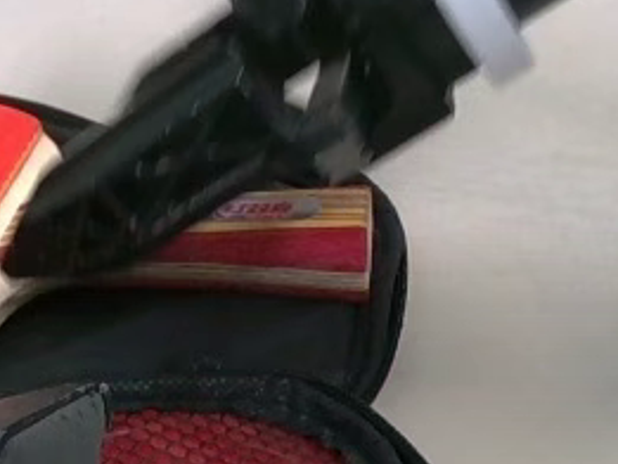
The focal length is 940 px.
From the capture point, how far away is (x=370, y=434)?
190 millimetres

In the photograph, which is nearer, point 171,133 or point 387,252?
point 171,133

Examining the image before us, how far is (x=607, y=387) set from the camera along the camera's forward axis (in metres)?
0.218

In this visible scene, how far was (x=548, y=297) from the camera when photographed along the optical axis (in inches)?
9.60

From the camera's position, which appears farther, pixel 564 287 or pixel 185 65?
pixel 564 287

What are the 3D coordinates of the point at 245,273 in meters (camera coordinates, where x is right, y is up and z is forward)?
(-0.016, -0.011, 0.239)

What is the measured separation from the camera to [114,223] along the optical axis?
0.192 meters

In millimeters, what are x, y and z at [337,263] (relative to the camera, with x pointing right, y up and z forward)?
(7, -9, 235)

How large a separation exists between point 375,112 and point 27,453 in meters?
0.132

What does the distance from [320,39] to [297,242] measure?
0.209ft

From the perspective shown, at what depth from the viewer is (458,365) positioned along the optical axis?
22.6 cm

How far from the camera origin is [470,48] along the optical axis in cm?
18.1

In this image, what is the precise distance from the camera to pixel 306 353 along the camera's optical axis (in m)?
0.229

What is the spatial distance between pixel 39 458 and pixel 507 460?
14.1 centimetres

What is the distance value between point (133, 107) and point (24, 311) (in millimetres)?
81

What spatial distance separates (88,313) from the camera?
0.799 feet

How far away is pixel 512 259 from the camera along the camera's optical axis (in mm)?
257

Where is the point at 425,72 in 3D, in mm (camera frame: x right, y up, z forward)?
(23, 32, 191)

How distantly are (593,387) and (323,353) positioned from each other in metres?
0.066
